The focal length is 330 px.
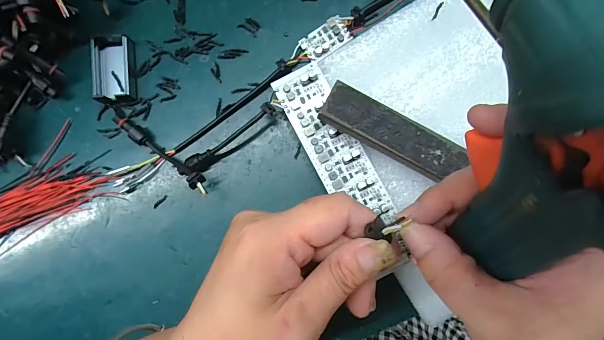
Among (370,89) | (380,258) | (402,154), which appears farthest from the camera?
(370,89)

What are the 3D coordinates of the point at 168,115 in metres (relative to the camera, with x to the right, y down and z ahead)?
(-0.113, -0.046, 0.280)

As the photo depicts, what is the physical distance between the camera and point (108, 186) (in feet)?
0.898

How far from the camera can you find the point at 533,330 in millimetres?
126

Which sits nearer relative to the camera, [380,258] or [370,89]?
[380,258]

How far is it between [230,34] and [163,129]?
0.099 metres

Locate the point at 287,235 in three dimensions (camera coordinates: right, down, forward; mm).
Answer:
(-6, 28, 139)

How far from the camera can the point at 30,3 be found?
9.06 inches

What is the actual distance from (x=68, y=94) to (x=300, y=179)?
8.28 inches

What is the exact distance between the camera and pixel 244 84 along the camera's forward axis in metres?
0.281

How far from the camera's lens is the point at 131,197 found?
27.6 centimetres

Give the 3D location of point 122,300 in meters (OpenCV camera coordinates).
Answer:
(-0.148, 0.109, 0.269)

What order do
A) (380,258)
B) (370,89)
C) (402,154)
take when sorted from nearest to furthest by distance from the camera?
(380,258) → (402,154) → (370,89)

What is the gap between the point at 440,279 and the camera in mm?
135

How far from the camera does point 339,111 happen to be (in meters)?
0.236

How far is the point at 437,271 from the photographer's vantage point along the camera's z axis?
0.446 ft

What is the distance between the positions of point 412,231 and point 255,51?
8.17 inches

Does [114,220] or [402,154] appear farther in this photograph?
[114,220]

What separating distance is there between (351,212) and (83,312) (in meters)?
0.254

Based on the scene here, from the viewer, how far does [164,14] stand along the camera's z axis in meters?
0.283

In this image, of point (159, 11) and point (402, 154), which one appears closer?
point (402, 154)

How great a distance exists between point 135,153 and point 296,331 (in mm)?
212

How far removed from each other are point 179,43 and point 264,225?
212 millimetres
